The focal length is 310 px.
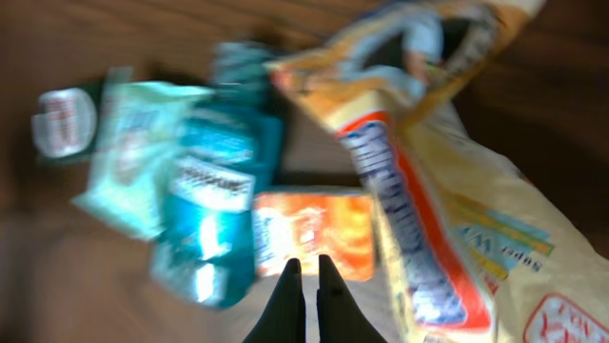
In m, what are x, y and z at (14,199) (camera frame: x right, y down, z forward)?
(-0.295, 0.030, 0.315)

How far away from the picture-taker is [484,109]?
172 mm

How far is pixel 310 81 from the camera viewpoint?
0.14 meters

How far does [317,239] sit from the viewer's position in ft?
0.60

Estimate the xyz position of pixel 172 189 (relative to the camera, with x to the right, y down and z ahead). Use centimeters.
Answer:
(-8.4, 1.2, 20.1)

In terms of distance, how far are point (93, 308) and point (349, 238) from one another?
25.7 centimetres

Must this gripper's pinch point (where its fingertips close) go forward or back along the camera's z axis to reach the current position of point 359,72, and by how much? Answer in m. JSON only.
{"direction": "forward", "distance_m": 0.027}

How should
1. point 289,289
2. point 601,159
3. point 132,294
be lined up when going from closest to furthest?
point 289,289, point 601,159, point 132,294

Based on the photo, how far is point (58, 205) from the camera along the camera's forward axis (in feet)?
0.96

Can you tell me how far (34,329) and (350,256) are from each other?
13.51 inches

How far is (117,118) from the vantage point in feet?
0.71

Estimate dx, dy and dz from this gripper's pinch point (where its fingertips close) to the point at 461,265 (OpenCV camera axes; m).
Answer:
(0.053, -0.003, 0.007)

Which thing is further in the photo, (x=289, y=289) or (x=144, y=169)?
(x=144, y=169)

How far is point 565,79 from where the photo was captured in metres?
0.16

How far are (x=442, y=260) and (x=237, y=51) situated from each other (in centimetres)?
16.4

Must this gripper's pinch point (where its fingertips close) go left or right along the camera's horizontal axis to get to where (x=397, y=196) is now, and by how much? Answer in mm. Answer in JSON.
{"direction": "right", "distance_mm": 32}

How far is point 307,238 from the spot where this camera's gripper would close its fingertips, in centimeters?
8.9

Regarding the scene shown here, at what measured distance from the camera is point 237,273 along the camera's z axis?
19.6 cm

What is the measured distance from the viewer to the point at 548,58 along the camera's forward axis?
0.16 metres

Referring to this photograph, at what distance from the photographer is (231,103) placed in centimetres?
19.5

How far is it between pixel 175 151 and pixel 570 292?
0.21m

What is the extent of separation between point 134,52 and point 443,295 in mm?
281

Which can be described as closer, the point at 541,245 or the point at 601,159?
the point at 541,245

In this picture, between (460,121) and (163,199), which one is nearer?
(460,121)

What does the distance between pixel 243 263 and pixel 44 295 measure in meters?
0.25

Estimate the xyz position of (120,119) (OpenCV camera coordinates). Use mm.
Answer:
(-127, -36, 215)

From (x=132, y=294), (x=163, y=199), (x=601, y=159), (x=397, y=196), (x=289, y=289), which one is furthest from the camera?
(x=132, y=294)
